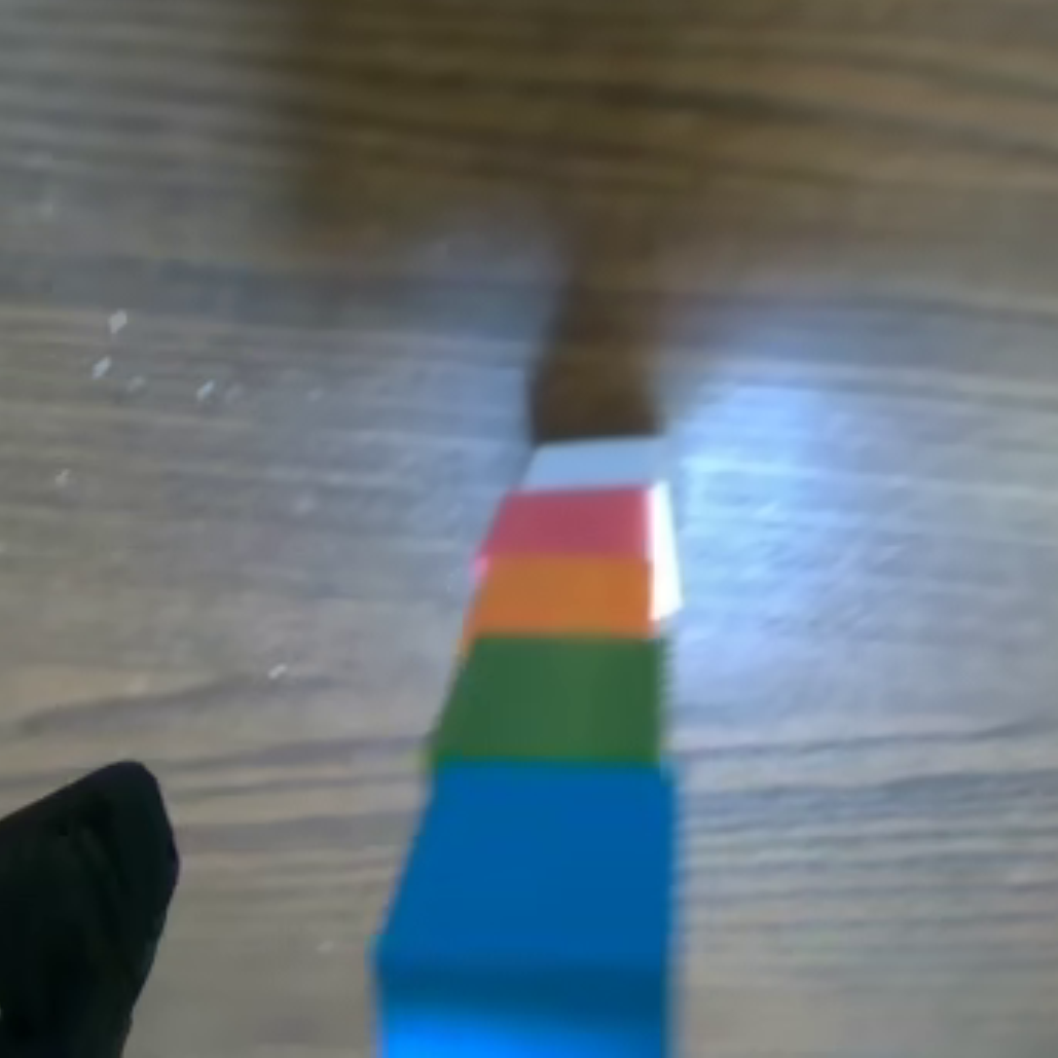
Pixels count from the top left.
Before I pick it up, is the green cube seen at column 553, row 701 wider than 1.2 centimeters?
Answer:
yes
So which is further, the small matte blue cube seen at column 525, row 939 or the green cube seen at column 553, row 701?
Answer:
The green cube is deeper.
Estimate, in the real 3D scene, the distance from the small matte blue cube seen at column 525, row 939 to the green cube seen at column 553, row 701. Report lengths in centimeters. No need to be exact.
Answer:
Around 3 centimeters.
